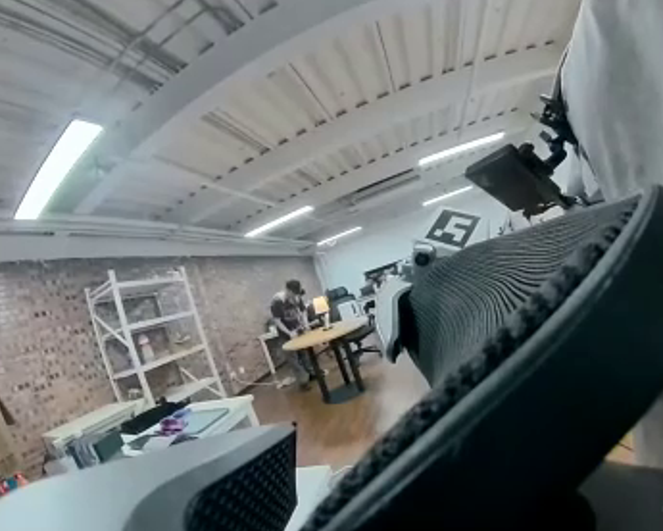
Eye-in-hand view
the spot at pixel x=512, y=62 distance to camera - 2.46 metres.
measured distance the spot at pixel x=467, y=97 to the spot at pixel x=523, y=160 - 3.15 metres.
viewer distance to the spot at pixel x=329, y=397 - 2.98 metres.
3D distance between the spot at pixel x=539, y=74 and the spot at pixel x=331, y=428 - 4.23 metres.
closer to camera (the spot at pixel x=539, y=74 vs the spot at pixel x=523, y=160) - The spot at pixel x=523, y=160.
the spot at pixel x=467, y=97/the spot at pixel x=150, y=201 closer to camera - The spot at pixel x=467, y=97.
